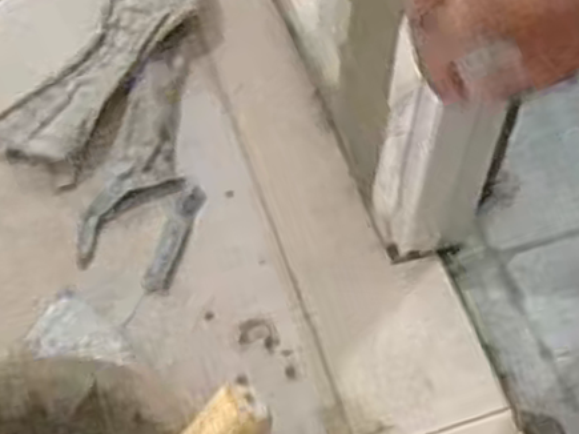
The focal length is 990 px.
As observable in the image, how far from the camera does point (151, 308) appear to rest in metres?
0.80

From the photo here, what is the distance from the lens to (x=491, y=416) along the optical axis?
2.544 feet

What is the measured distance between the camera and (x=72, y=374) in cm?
61.4

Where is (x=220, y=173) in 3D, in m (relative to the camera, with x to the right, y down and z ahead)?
(-0.061, -0.038, 0.870)

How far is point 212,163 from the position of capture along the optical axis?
0.88 meters

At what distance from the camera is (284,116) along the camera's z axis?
3.001ft

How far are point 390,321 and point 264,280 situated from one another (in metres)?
0.11

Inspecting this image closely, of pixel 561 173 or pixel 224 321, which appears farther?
pixel 561 173

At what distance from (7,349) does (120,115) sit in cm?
23.0

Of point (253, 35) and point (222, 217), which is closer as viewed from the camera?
point (222, 217)

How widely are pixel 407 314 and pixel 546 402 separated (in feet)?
0.43

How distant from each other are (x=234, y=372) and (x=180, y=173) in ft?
0.62

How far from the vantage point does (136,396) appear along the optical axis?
616 mm

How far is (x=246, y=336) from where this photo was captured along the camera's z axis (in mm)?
793

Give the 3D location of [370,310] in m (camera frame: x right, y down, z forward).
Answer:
(0.066, 0.076, 0.814)

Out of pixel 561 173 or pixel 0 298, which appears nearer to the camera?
pixel 0 298

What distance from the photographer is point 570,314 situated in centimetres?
84.3

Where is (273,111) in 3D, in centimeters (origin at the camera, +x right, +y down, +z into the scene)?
(-1.5, -9.9, 91.7)

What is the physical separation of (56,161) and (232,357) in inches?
9.06

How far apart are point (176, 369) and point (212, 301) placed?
66 millimetres

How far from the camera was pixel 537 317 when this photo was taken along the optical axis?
0.84m
